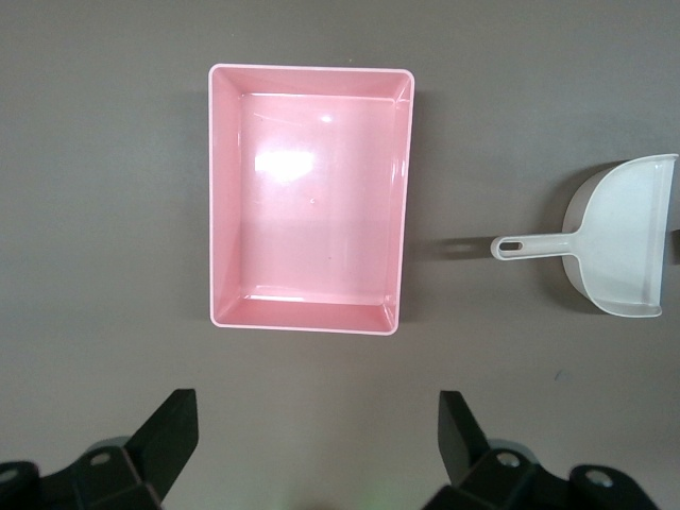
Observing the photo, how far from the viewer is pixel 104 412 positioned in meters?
0.649

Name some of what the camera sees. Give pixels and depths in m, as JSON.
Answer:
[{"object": "beige dustpan", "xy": [627, 244], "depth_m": 0.603}, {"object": "empty pink bin", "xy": [309, 213], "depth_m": 0.603}]

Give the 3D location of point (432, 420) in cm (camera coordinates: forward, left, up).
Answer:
(64.7, -14.1, -25.3)

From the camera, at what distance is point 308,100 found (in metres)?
0.577

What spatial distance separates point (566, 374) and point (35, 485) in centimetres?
69.5

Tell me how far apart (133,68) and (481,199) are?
53.1 cm

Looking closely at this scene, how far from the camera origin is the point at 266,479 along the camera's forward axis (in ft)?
2.177

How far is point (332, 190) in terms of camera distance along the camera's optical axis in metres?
0.598

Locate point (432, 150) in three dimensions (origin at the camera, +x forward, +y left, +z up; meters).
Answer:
(0.590, -0.129, 0.157)

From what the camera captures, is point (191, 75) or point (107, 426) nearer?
point (191, 75)

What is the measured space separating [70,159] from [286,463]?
0.567m

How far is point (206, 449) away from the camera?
0.657 meters

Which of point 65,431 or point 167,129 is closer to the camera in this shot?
point 167,129

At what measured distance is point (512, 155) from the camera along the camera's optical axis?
591 millimetres

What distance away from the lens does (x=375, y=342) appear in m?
0.631

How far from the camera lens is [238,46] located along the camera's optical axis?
571 mm

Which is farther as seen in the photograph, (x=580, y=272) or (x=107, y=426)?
(x=107, y=426)

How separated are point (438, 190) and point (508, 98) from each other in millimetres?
161
